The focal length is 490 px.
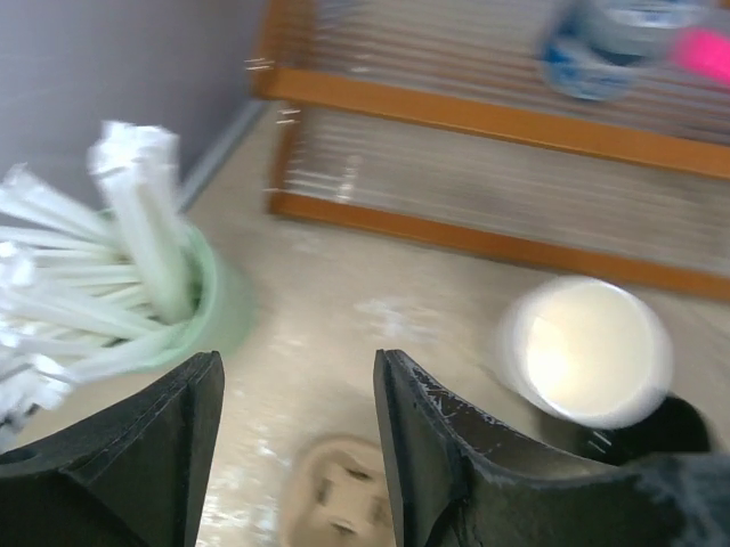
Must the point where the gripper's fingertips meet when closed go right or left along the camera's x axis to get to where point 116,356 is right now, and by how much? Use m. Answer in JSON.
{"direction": "left", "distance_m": 0.127}

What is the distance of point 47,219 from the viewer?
26.4 centimetres

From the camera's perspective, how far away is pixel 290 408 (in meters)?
0.435

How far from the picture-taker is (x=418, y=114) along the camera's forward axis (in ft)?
1.051

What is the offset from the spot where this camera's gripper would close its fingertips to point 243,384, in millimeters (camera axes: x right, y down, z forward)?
(-91, 74, 289)

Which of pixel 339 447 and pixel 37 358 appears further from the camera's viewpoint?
pixel 339 447

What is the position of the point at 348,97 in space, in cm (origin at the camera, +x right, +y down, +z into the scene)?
(-1.1, -11.5, 32.0)

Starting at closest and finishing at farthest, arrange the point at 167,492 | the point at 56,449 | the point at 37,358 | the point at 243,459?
the point at 56,449 → the point at 167,492 → the point at 37,358 → the point at 243,459

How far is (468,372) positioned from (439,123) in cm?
23.1

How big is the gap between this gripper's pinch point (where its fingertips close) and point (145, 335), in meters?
0.212

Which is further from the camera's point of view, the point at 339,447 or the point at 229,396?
the point at 229,396

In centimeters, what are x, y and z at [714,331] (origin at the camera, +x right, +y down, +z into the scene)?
(31.8, 5.3, 46.9)

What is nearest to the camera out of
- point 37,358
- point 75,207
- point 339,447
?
point 37,358

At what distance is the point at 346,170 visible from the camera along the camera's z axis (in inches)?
18.72

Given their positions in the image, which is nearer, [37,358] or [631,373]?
[37,358]

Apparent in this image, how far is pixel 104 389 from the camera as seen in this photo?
0.428 m

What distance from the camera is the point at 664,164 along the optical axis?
32.5 centimetres

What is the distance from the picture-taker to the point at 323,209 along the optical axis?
0.446 m

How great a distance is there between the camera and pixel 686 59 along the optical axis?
33.5cm

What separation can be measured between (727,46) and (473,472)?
38.8cm

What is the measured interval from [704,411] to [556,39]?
0.356 m

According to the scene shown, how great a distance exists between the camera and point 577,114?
0.333m

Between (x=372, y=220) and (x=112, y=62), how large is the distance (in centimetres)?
24.0

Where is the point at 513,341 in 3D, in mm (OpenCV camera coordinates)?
(95, 44, 323)

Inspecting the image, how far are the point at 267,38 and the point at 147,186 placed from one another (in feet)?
0.426

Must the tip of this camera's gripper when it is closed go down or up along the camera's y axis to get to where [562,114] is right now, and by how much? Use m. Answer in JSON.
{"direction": "up", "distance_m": 0.131}

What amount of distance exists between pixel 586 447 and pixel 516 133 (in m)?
0.272
